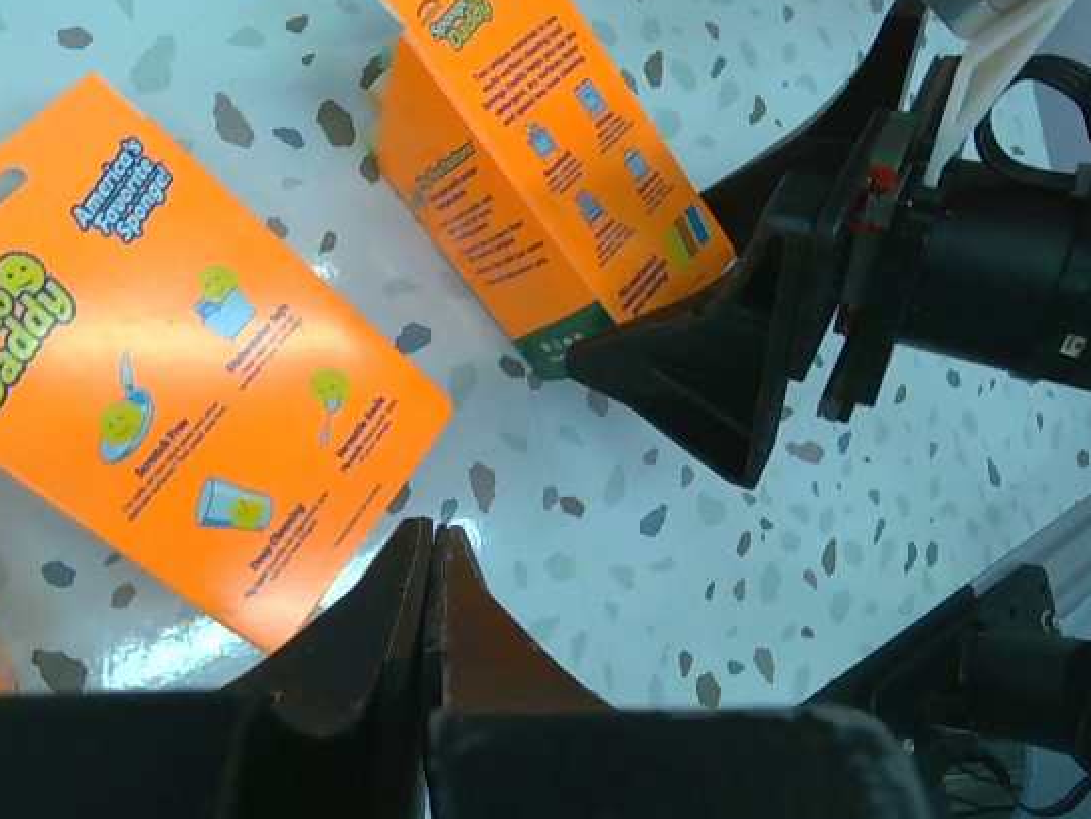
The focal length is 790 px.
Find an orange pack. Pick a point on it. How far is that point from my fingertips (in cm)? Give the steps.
Where the fingertips would meet: pixel (432, 537), depth ≈ 14.8 cm
Orange pack: pixel (121, 339), depth ≈ 22.1 cm
Forward = object depth - fingertip depth = 22.1 - 14.8 = 7.3 cm
Right of the fingertips ≈ -9.2 cm
Down from the fingertips ≈ -4.4 cm
Total distance = sqrt(forward^2 + right^2 + down^2) = sqrt(7.3^2 + (-9.2)^2 + (-4.4)^2) = 12.5 cm
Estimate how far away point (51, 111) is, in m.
0.217
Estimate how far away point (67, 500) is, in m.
0.211
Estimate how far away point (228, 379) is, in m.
0.234
